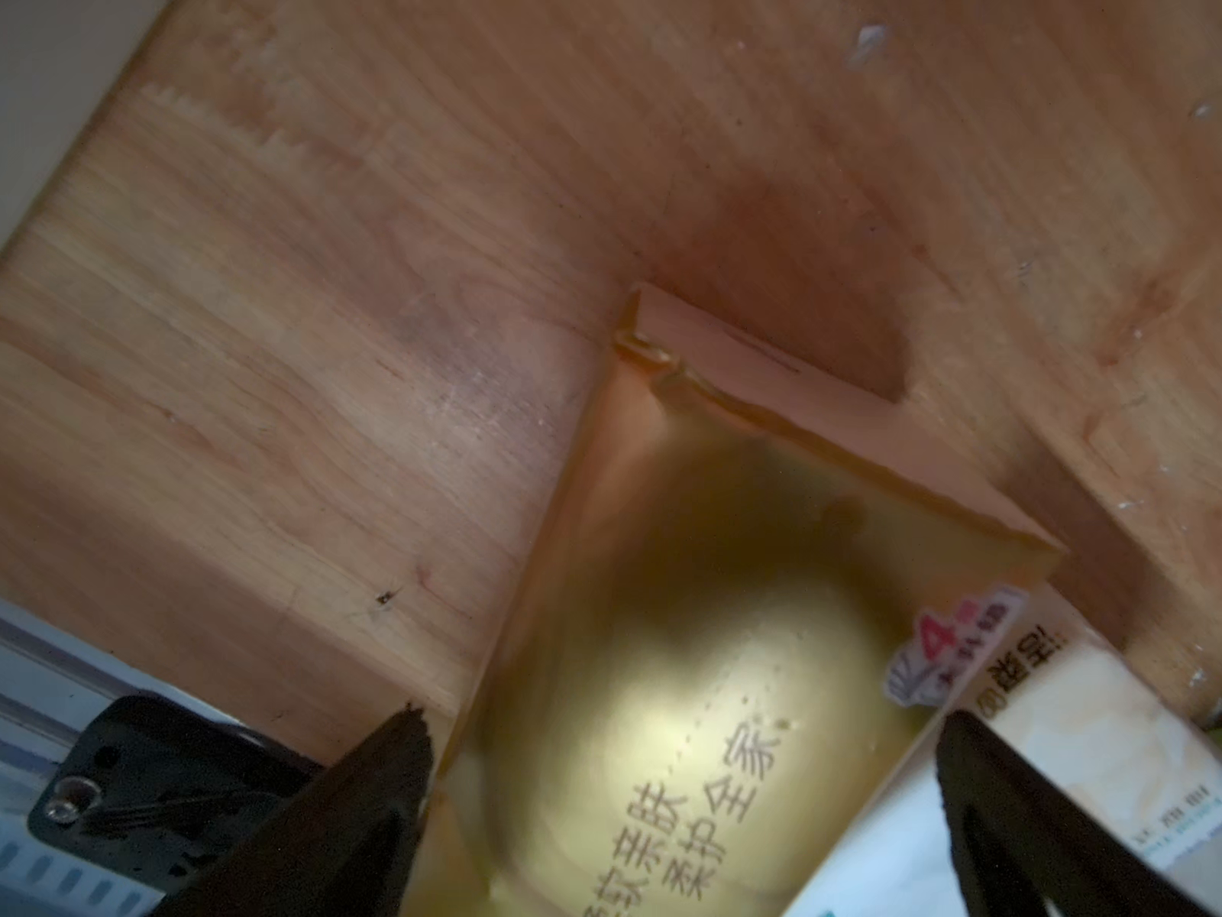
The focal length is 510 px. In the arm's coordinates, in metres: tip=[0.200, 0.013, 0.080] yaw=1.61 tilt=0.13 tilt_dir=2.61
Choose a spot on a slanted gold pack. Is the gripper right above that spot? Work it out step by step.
Slanted gold pack: pixel (777, 575)
Spot straight below the gripper: (674, 735)
Offset right in the picture ~ 0.015 m
Offset up in the picture ~ 0.035 m
Picture right, in the arm's axes = (cos(yaw), sin(yaw)) = (cos(1.61), sin(1.61)) = (-0.039, 0.999)
Picture up, in the arm's axes = (-sin(yaw), cos(yaw)) = (-0.999, -0.039)
Move = offset right * picture right + offset up * picture up = 0.015 * (-0.039, 0.999) + 0.035 * (-0.999, -0.039) = (-0.036, 0.014) m
New position = tip + move = (0.200, 0.013) + (-0.036, 0.014) = (0.164, 0.027) m
Distance to move = sqrt((-0.036)**2 + 0.014**2) = 0.039 m
Lined up (within 0.02 m)? 0.039 >= 0.02, so no
